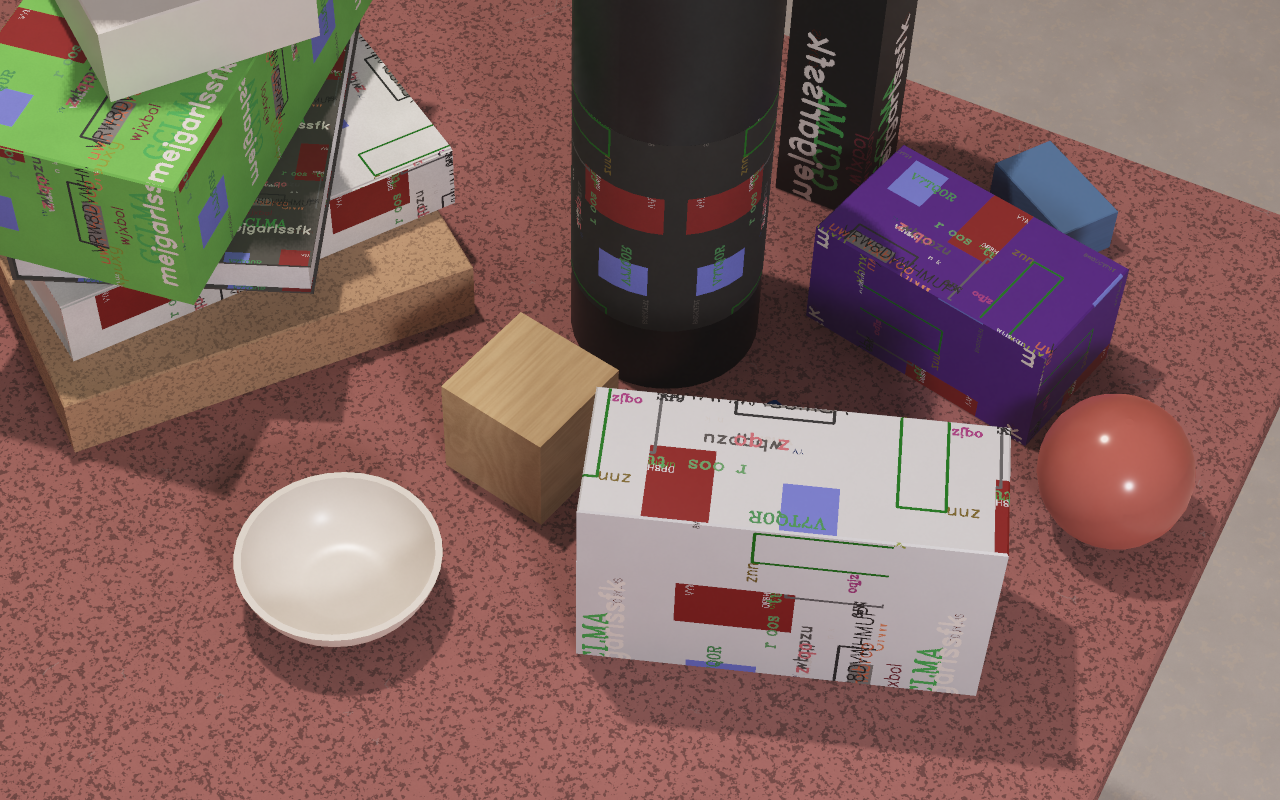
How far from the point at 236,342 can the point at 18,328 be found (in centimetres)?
11.9

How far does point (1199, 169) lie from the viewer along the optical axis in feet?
7.498

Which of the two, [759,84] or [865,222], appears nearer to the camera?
[759,84]

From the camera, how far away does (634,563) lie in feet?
3.188

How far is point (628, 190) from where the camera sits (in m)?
1.027

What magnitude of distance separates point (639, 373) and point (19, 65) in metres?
0.304

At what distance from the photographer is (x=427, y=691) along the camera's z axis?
1013 millimetres

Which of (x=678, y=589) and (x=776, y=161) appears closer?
(x=678, y=589)

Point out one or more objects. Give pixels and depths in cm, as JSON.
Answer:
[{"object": "ball", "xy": [1116, 471], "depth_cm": 102.0}]

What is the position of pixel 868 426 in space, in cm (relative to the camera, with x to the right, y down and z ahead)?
(9.2, 1.1, 98.0)

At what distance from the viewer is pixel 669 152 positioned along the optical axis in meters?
1.004

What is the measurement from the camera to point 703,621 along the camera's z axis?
997mm

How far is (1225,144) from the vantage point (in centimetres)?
230.8

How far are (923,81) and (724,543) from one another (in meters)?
1.465

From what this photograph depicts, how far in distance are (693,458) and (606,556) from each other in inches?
2.05

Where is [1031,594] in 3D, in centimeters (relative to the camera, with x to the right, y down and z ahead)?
(16.9, 8.4, 105.1)

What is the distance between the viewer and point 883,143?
1.179 metres

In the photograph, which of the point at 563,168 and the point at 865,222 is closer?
the point at 865,222
